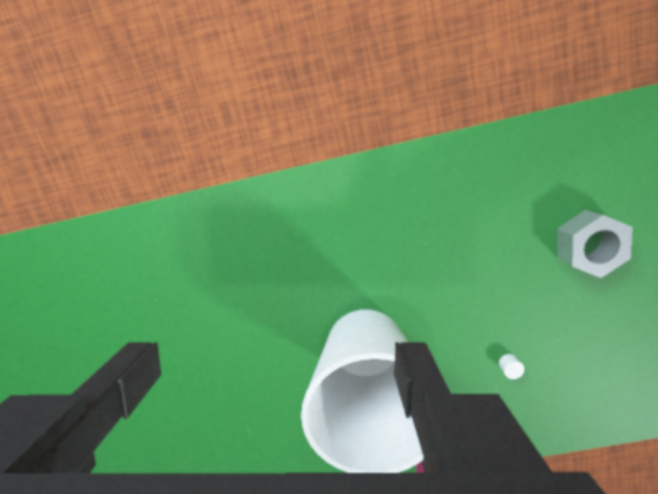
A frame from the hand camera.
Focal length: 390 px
The distance from the camera to the nut located at <608, 246> is 273 millimeters.
The point at <125, 140> appears at a camera distance of 275 millimeters.
Judging by eye, the cap located at <512, 367> is 298 millimeters from the camera.
The camera depth at the point at <369, 270> is 293 millimeters.
